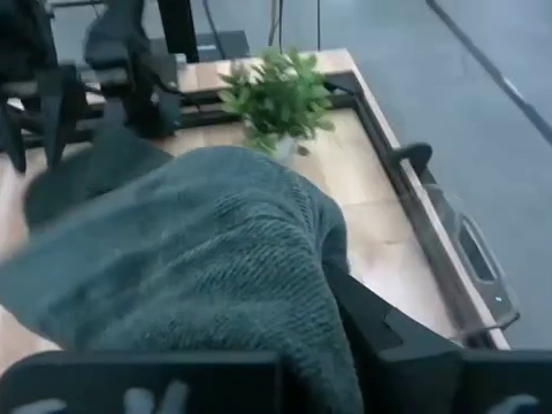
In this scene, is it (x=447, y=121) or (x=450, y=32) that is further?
(x=450, y=32)

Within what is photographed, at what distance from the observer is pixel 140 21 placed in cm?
52.5

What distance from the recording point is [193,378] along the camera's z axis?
0.036 metres

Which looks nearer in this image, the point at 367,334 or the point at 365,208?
the point at 367,334

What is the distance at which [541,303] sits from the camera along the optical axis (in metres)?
1.360

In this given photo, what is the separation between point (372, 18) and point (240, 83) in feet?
7.808

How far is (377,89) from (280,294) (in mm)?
2181

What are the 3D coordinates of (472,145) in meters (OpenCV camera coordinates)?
(0.960, -0.301, 1.836)

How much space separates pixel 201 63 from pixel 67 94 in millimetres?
417

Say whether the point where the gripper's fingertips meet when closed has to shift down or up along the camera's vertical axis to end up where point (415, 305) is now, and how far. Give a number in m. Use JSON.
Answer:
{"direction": "down", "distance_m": 0.103}

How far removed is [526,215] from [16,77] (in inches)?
71.69

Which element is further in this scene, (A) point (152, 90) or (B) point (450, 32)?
(B) point (450, 32)

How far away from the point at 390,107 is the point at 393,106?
0.023 meters

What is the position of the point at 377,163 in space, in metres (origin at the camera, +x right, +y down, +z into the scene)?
(0.161, -0.068, 0.597)

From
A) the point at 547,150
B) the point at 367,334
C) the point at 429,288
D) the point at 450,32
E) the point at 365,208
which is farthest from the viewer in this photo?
the point at 450,32

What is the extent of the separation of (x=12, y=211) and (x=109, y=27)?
293mm

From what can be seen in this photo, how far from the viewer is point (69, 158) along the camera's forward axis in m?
0.530

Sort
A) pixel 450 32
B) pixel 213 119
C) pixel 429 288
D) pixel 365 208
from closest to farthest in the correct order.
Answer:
pixel 429 288
pixel 365 208
pixel 213 119
pixel 450 32

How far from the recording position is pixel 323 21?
2.475 m

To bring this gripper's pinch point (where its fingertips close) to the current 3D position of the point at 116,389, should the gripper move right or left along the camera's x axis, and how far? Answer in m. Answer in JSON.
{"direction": "left", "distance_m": 0.025}

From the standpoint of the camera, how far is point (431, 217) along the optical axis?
0.516 metres

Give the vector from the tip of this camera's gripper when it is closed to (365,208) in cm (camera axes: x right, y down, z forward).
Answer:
(12.0, -1.7, 43.6)

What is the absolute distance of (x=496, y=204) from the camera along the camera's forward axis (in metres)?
1.627

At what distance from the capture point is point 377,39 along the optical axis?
93.17 inches

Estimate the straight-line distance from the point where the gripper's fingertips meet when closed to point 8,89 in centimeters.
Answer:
34.8

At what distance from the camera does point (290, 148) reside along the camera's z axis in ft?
1.713

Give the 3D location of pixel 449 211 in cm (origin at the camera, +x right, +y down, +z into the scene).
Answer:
(24.3, 0.6, 52.6)
